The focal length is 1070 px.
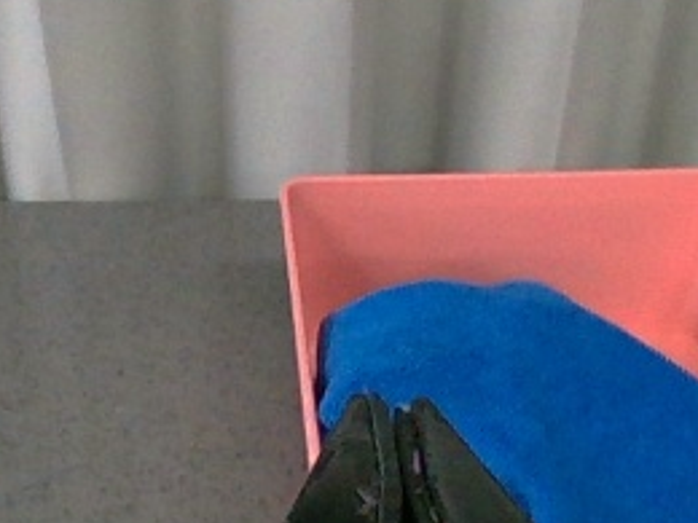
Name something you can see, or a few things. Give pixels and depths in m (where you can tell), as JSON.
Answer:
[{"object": "blue towel", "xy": [610, 459], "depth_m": 0.416}, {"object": "pink bin", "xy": [573, 202]}]

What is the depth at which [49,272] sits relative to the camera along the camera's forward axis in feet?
2.108

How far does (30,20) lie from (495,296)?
14.52 inches

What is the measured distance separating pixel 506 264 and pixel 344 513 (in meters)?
0.512

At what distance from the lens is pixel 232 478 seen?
505mm

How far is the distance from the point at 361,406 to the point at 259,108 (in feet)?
2.047

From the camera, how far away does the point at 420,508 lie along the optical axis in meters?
0.084

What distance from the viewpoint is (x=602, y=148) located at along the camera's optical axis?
2.481ft

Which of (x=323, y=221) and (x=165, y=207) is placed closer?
(x=323, y=221)

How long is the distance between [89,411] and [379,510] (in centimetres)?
48.0

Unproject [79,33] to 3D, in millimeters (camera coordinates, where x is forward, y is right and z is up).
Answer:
(656, -170, 144)

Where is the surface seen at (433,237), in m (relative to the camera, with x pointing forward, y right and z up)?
(0.574, 0.044, 0.014)

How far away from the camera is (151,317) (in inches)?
24.00

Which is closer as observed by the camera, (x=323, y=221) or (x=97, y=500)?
(x=97, y=500)

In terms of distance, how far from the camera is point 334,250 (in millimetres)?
571

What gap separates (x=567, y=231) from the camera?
1.904 ft

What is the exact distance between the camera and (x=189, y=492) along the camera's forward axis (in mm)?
497
